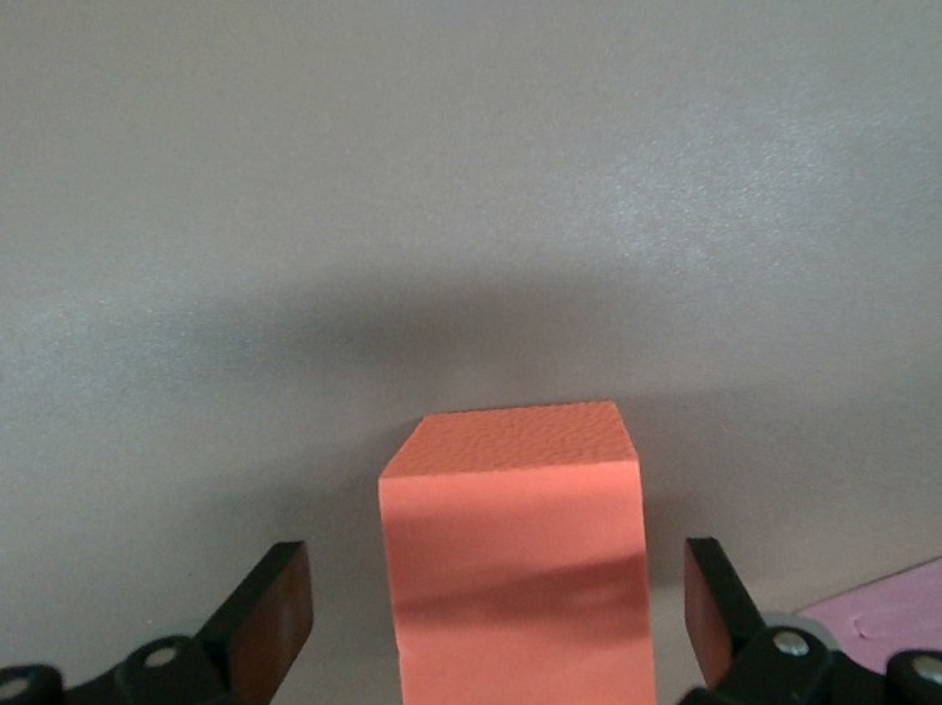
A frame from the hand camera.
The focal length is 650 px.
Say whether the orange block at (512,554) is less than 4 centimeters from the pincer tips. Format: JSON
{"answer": true}

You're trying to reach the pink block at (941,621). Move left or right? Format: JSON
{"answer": "right"}

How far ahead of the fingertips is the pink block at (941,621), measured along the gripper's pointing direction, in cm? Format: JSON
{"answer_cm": 0.9}

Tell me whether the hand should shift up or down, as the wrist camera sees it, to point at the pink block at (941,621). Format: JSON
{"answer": "down"}

